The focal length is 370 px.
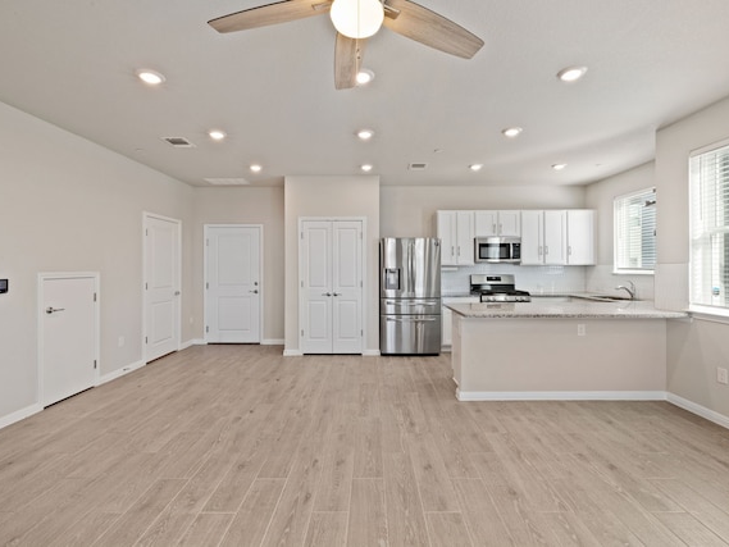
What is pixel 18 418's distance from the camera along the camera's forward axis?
10.5 ft

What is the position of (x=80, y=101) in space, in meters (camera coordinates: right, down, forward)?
(-2.32, -1.40, 3.07)

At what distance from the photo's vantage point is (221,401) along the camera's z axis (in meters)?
3.62

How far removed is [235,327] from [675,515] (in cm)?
587

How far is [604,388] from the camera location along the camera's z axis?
3.58 metres

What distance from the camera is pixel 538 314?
3.38 m

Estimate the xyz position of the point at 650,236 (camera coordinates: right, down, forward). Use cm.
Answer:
(380, -49, 482)

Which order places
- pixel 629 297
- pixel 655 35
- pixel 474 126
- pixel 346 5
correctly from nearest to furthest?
pixel 346 5 → pixel 655 35 → pixel 474 126 → pixel 629 297

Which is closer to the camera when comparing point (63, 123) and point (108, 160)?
point (63, 123)

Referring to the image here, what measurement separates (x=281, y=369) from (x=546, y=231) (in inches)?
177

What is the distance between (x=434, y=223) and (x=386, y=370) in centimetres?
265

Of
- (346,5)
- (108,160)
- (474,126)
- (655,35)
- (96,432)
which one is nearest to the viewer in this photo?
(346,5)

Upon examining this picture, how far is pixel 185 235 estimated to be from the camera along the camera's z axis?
6050 mm

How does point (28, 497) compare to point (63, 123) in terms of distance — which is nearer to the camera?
point (28, 497)

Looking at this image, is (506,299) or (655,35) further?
(506,299)

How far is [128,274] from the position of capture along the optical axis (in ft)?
15.5

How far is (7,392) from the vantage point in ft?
10.2

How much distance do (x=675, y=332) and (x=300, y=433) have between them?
3536mm

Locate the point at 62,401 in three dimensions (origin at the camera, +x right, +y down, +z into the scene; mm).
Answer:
(-2931, 1245, 3655)

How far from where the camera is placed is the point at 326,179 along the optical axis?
554 cm

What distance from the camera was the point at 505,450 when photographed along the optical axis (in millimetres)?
2592

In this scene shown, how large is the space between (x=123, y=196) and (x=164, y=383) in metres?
2.33

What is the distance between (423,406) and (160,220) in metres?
4.48
